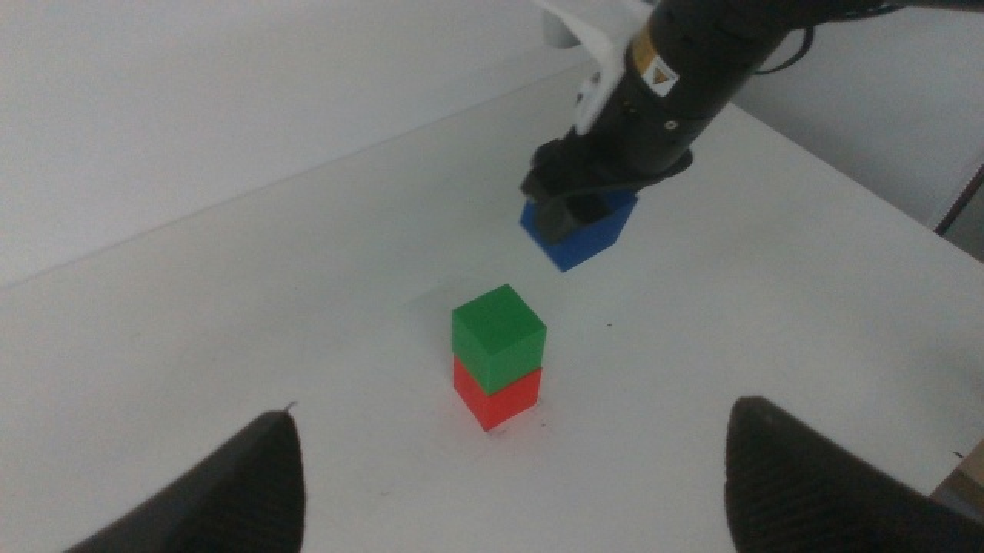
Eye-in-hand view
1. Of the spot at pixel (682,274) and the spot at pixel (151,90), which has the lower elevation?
The spot at pixel (682,274)
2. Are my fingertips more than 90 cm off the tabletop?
No
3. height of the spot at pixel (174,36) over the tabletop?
Roughly 18.1 cm
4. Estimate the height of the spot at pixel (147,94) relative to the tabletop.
Roughly 13.9 cm
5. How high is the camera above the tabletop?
Roughly 49.2 cm
